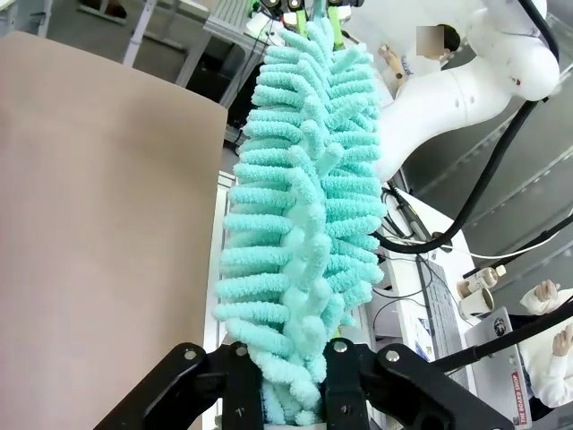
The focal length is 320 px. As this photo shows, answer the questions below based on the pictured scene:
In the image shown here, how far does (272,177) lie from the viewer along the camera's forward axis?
127mm

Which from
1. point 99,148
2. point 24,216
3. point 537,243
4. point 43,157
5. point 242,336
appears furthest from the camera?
point 537,243

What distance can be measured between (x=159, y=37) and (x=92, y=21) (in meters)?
0.749

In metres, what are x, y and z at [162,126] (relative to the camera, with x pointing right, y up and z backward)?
(-0.281, 0.225, -0.633)

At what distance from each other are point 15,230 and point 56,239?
6.9cm

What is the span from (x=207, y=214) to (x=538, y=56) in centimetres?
61.5

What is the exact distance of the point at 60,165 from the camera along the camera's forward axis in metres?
0.439

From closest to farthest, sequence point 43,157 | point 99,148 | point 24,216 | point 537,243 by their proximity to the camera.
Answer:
point 24,216 → point 43,157 → point 99,148 → point 537,243

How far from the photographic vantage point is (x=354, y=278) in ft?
0.404

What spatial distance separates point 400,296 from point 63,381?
685 mm

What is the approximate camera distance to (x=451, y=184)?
7.769ft

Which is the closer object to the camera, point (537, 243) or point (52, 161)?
point (52, 161)

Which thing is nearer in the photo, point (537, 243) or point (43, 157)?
point (43, 157)

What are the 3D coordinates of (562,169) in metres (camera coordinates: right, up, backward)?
(1.791, 0.408, -1.584)

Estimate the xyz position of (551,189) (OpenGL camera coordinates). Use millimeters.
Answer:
(1721, 278, -1649)

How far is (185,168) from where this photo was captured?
1.984 feet

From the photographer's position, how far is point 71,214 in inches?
16.19

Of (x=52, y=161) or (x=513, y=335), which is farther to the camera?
(x=52, y=161)

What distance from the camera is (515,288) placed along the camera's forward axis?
5.722ft

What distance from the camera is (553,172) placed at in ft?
5.383

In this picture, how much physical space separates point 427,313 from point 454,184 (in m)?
1.977

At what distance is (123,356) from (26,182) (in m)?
0.314

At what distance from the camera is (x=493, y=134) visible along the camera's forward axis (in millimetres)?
2071
